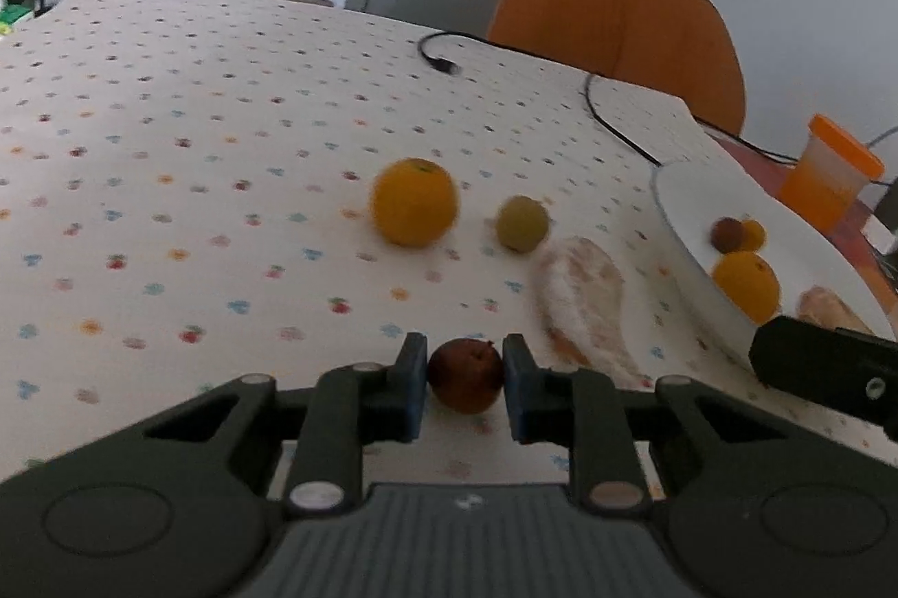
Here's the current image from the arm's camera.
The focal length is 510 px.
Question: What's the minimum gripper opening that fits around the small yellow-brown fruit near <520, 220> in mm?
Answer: 26

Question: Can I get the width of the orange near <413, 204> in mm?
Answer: 38

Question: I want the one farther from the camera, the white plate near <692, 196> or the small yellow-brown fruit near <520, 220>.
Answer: white plate

